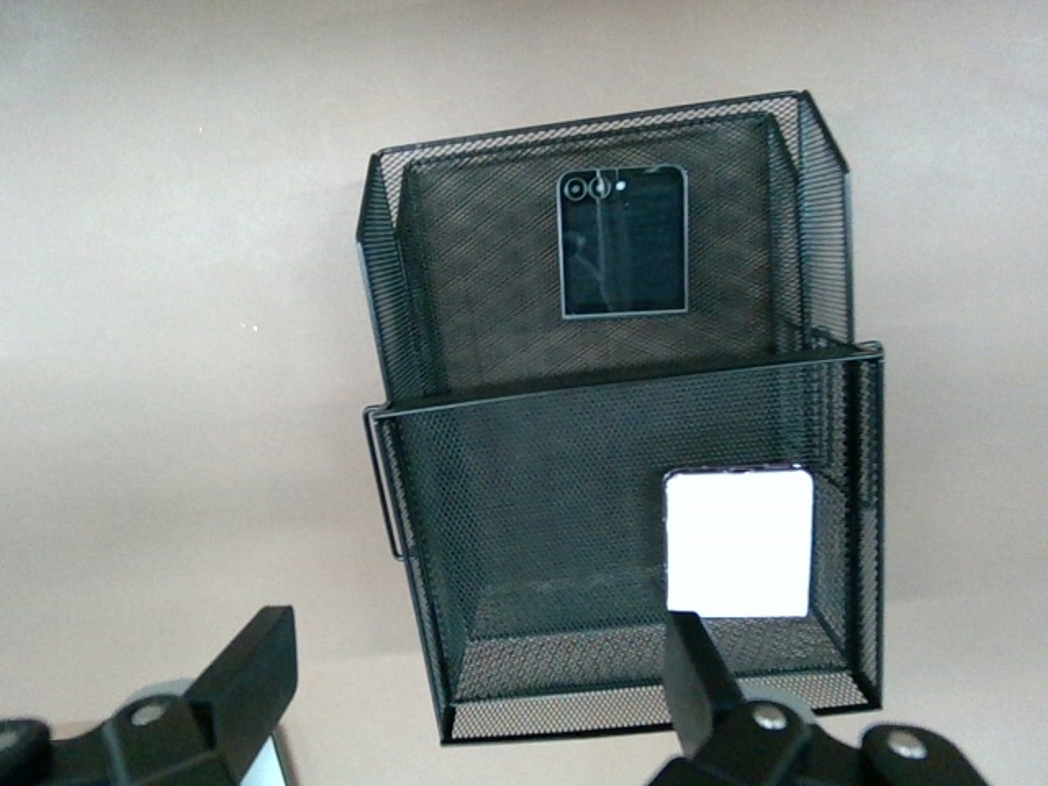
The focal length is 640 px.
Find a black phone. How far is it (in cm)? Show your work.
Position in the image: (624, 216)
Edges: (621, 169), (627, 315)
Size in pixels = √((627 - 621)² + (315 - 169)²) = 146 px
Actual size ≈ 8.0 cm
Depth = focal length · actual size / size in pixels = 640 · 8.0 / 146 = 35.1 cm
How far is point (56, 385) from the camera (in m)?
0.479
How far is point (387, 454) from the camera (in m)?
0.329
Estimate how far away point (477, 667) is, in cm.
40.6
